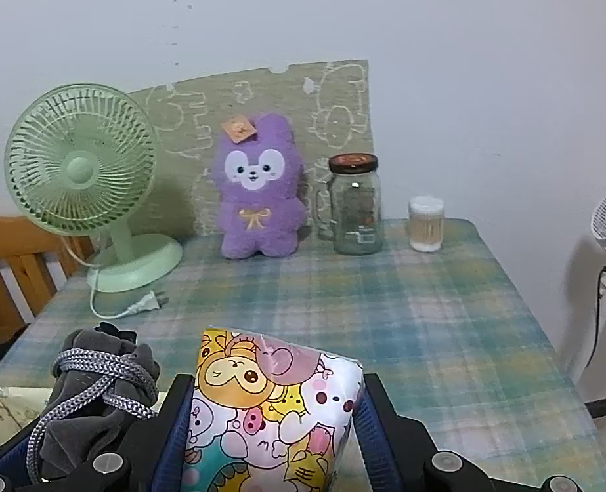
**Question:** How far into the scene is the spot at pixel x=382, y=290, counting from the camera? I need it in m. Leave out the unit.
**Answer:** 0.520

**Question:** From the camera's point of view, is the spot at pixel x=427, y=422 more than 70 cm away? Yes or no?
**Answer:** No

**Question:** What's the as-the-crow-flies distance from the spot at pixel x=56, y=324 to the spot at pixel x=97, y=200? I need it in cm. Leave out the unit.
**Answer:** 20.3

